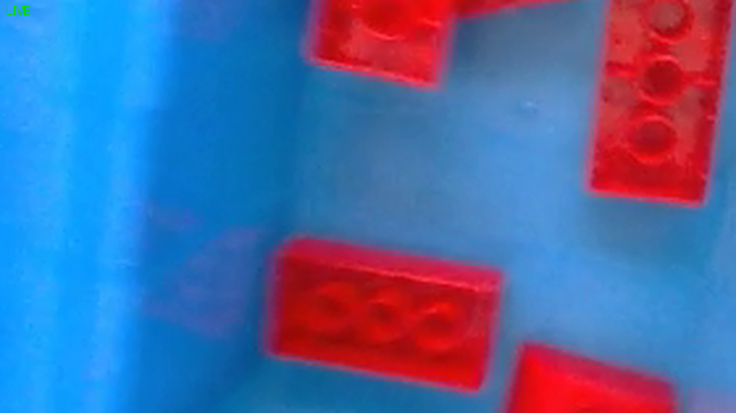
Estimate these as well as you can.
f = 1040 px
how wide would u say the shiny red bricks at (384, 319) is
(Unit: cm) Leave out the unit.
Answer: 3.5
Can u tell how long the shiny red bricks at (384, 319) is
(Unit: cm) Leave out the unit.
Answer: 6.4
